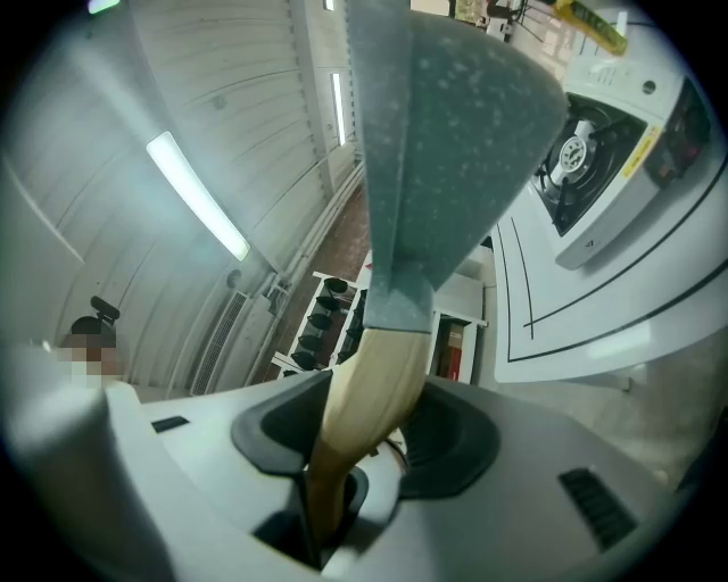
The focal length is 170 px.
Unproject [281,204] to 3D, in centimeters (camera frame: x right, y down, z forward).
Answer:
(-115.1, -118.6, 209.8)

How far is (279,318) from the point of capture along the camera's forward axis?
7.560 feet

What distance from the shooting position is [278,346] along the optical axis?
221.9 centimetres

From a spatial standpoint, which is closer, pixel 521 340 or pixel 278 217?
pixel 521 340

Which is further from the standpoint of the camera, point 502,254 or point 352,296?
point 352,296

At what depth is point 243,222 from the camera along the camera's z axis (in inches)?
63.89

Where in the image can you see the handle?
(369,375)

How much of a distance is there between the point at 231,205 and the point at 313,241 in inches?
52.85

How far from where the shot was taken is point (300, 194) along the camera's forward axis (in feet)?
7.93

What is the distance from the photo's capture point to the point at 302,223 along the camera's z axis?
265.6 centimetres

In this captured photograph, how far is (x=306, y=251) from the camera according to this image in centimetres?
253.9

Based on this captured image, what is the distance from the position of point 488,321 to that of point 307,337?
1.90m

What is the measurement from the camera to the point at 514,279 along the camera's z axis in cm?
38.2

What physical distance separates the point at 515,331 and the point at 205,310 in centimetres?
224.5

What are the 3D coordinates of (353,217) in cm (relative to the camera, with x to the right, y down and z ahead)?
(-22.6, -140.9, 320.4)

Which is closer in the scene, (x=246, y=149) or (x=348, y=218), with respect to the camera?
(x=246, y=149)

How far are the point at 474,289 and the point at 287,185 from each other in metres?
2.83

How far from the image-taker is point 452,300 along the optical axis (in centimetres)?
180.2

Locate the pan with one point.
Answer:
(456, 124)
